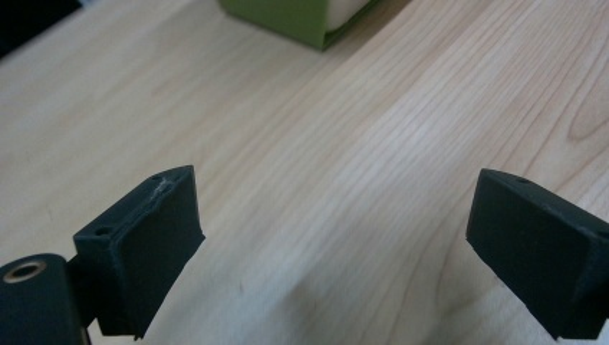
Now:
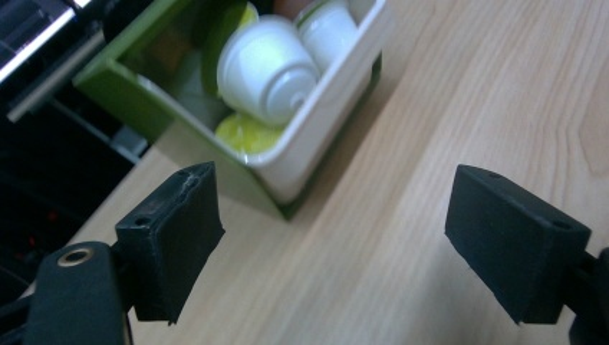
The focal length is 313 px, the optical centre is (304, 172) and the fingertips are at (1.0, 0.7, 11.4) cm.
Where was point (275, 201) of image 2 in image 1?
[326, 26]
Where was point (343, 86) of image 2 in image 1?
out of view
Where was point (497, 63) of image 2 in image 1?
out of view
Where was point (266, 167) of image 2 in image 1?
out of view
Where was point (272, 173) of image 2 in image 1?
out of view
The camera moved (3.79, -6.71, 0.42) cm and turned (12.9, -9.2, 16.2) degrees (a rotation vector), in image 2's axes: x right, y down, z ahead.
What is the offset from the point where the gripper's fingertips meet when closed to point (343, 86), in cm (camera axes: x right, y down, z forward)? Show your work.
Same point in image 1: out of view, so can't triangulate
Depth ≈ 16.5 cm
Right of the camera = (x − centre x) × depth ÷ focal length = (343 − 304) × 16.5 ÷ 313 = 2.1 cm
Down from the camera = (y − centre y) × depth ÷ focal length = (86 − 172) × 16.5 ÷ 313 = -4.5 cm
From the fingertips = (right, down, depth) − fingertips = (2.1, -4.5, 16.5) − (1.0, 0.7, 11.4) = (1.1, -5.2, 5.1) cm
Would the fingertips close on that exact spot? no
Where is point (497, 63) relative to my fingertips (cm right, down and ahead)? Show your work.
Same point in image 1: out of view, so can't triangulate
Depth ≈ 18.5 cm
Right of the camera = (x − centre x) × depth ÷ focal length = (497 − 304) × 18.5 ÷ 313 = 11.4 cm
Down from the camera = (y − centre y) × depth ÷ focal length = (63 − 172) × 18.5 ÷ 313 = -6.4 cm
From the fingertips = (right, down, depth) − fingertips = (11.4, -6.4, 18.5) − (1.0, 0.7, 11.4) = (10.4, -7.1, 7.1) cm
Would the fingertips close on that exact spot? no
